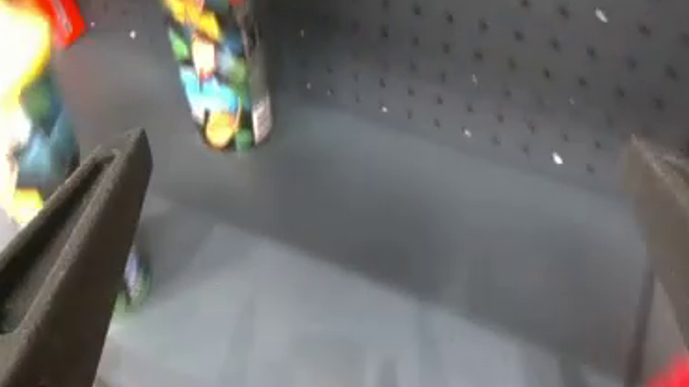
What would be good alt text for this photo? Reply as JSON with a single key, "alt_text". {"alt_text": "Blurry gripper view of a grey shelf with a perforated back and colourful patterned containers toward the left"}
i need the depth for the point at (47, 330)
Report lengths in cm. Format: JSON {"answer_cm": 7.9}
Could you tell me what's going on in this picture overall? A gripper is reaching toward a grey shelf with a perforated back panel. A brightly patterned, can-like container stands near the back, and another colourful item is partly visible at the left. The picture is fairly blurry, with bits of red at the top left and bottom right.
Do you think the point at (200, 4) or the point at (259, 224) is closer to the camera? Format: JSON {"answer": "point at (200, 4)"}
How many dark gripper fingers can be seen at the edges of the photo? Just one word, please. Two
